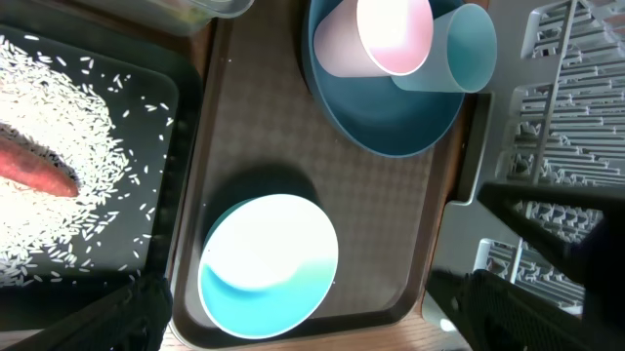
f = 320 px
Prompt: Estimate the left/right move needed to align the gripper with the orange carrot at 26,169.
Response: About 173 millimeters left.

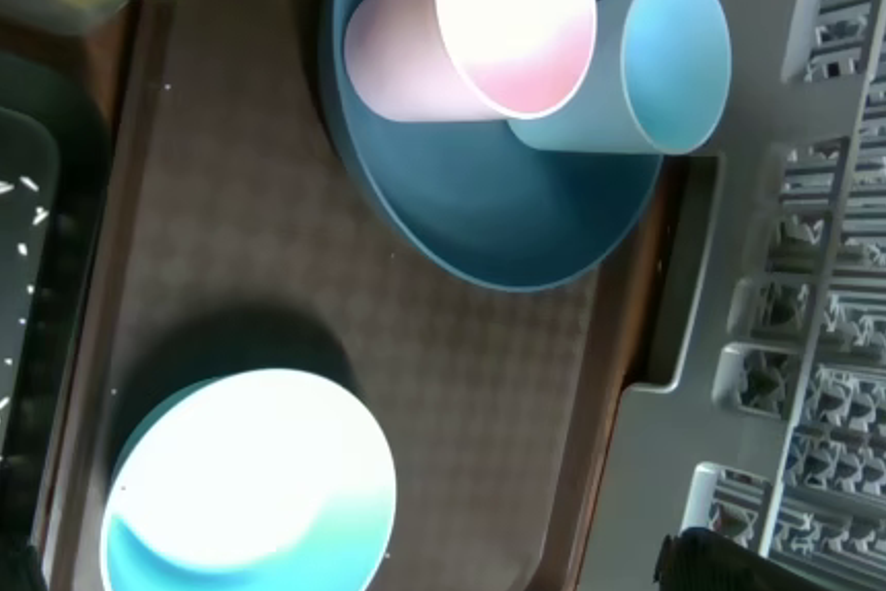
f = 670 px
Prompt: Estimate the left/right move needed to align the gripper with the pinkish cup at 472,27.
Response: About 50 millimeters right.

